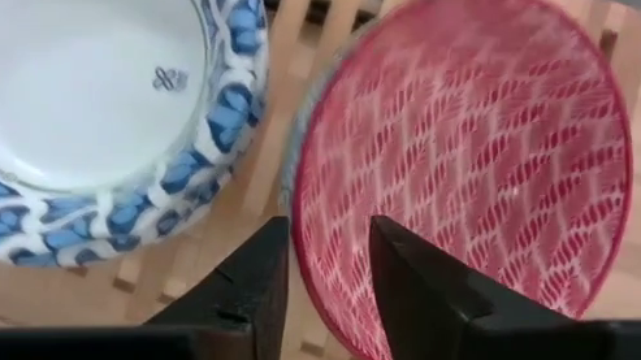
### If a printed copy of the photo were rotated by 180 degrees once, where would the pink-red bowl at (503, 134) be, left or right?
left

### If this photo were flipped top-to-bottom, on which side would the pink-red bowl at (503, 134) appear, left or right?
right

